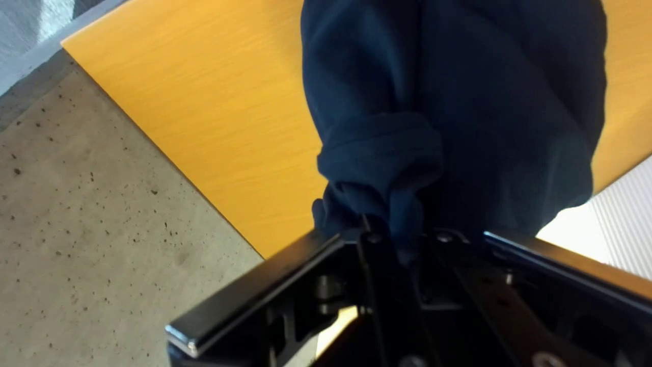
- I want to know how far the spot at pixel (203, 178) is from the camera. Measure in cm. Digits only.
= 60.2
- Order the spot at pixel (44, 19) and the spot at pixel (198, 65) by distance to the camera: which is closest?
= spot at pixel (198, 65)
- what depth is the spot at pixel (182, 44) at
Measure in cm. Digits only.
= 43.8
